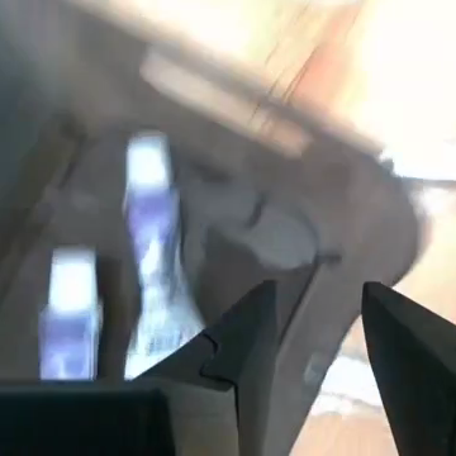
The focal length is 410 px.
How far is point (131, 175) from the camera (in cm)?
17.9
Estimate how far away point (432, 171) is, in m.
0.198
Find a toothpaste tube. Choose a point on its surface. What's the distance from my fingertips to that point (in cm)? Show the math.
Where the fingertips would meet: at (322, 303), depth ≈ 11.0 cm
Toothpaste tube: at (71, 316), depth ≈ 16.2 cm
Ahead = object depth - fingertip depth = 16.2 - 11.0 = 5.2 cm
Right of the fingertips ≈ -9.5 cm
Down from the fingertips ≈ 1.4 cm
Straight-line distance = sqrt(ahead^2 + right^2 + down^2) = sqrt(5.2^2 + (-9.5)^2 + 1.4^2) = 10.9 cm
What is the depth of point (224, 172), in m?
0.186
